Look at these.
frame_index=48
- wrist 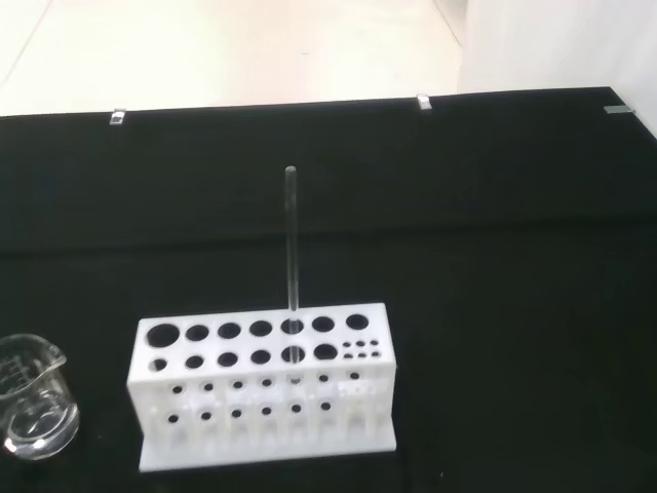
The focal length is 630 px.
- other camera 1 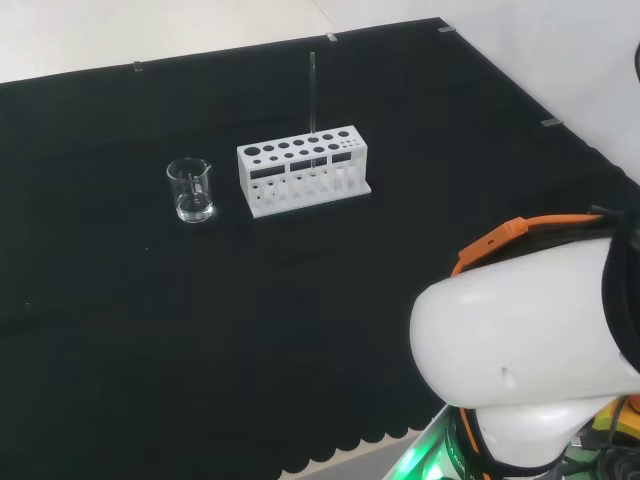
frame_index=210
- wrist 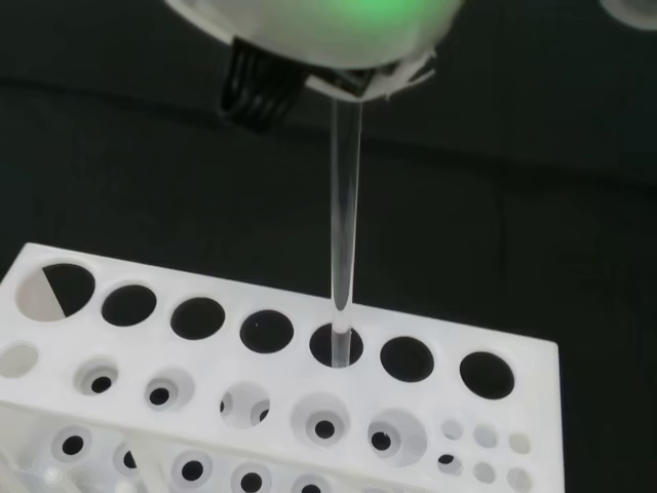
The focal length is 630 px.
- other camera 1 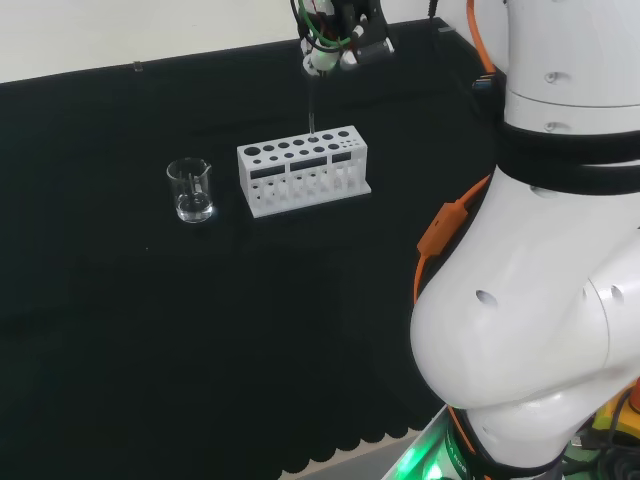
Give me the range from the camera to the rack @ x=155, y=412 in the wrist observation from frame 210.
227 millimeters from the camera.
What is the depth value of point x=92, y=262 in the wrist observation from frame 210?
Close to 267 millimeters.
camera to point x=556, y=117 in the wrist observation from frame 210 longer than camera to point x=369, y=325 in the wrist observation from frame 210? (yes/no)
yes
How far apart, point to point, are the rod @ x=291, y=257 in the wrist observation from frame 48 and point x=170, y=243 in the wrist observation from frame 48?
305 millimeters or so.
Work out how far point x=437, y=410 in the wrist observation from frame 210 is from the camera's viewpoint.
Its depth is about 235 millimeters.
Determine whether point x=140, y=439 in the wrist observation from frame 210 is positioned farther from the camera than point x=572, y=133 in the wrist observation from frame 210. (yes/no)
no
